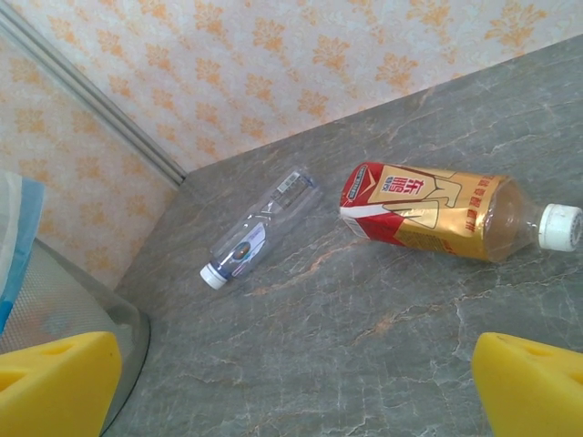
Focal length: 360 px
**Question:** Need the farther of the red-and-gold labelled bottle at (437,212) and the spot at pixel (269,143) from the camera.
**Answer:** the spot at pixel (269,143)

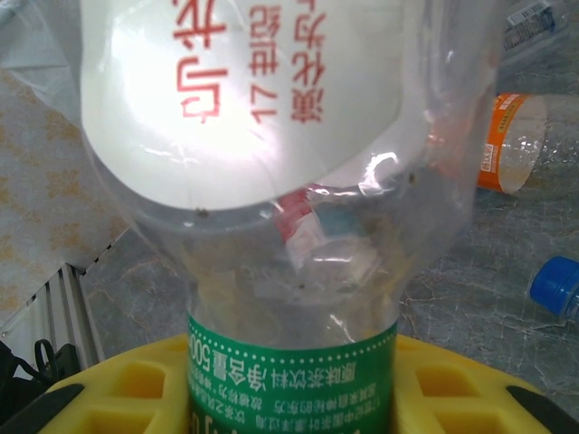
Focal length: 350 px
**Question:** Need the farther of the orange-labelled bottle at (515,139) and the white label at (245,81) from the camera.
**Answer:** the orange-labelled bottle

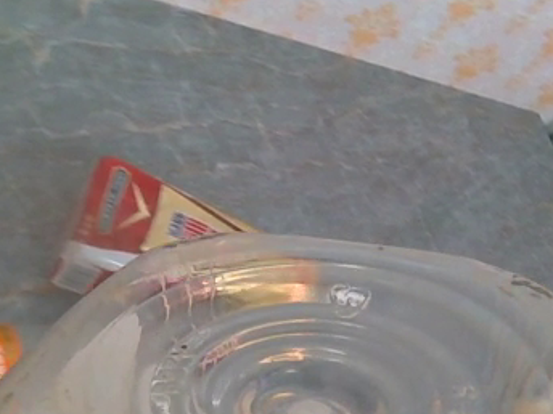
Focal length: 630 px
**Question:** Need the farther of the spot at pixel (484,219) and the spot at pixel (81,294) from the camera.
**Answer:** the spot at pixel (484,219)

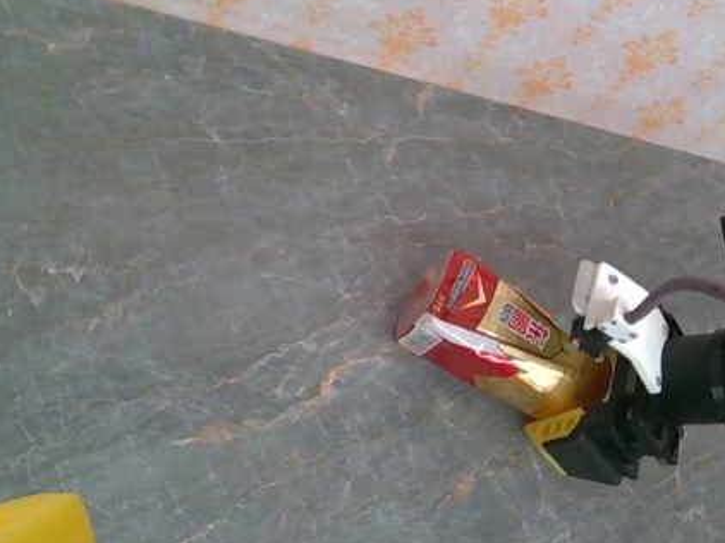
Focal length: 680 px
**Question:** Need the farther of the container at (480,344) and the spot at pixel (394,244) from the camera.
**Answer:** the spot at pixel (394,244)

